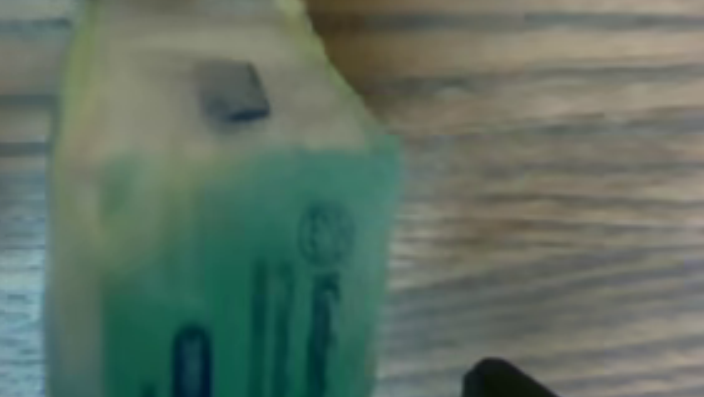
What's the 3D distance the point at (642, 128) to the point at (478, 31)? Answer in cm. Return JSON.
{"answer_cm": 2.7}

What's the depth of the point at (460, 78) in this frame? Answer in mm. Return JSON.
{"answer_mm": 107}

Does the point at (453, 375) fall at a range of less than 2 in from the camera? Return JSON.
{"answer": false}

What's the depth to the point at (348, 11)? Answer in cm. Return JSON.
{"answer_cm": 10.0}

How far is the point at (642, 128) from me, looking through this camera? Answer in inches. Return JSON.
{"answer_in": 4.5}

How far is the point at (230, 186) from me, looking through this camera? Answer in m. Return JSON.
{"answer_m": 0.057}

